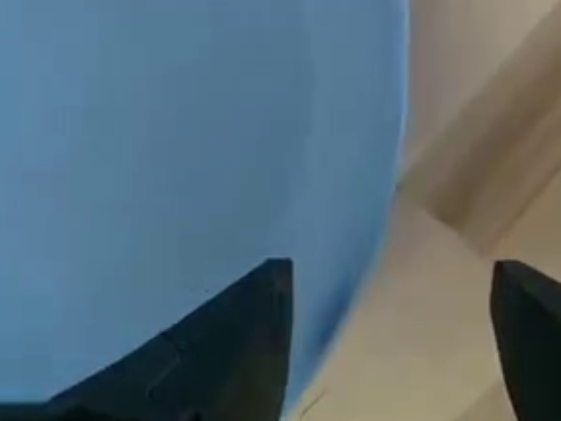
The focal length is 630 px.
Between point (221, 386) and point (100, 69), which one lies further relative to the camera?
point (100, 69)

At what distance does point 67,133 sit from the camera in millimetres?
146

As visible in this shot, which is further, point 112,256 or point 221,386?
point 112,256

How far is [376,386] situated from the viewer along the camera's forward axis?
0.468 ft

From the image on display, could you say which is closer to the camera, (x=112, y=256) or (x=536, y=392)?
(x=536, y=392)

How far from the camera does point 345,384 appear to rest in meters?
0.145

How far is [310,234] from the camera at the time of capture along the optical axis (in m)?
0.136

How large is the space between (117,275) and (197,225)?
24 mm

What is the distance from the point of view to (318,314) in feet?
0.460

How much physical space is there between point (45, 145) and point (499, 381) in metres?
0.114

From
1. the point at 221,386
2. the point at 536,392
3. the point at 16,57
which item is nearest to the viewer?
the point at 221,386

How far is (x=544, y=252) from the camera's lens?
4.89 inches

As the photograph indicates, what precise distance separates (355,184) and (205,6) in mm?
48

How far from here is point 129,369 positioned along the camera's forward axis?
68mm

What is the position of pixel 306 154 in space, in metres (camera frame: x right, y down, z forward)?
(0.006, -0.012, 0.133)

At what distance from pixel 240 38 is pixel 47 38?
45 mm

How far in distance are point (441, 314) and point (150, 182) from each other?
70mm

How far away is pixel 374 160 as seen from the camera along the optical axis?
0.129 m

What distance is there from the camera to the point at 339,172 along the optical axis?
0.132 meters

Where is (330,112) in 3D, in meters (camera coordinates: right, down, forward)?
(0.010, -0.020, 0.130)

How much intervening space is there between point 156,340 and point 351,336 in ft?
0.244

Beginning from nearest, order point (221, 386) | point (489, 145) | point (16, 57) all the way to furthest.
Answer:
point (221, 386), point (489, 145), point (16, 57)

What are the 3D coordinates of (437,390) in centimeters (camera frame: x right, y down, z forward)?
(3.5, 4.0, 13.8)
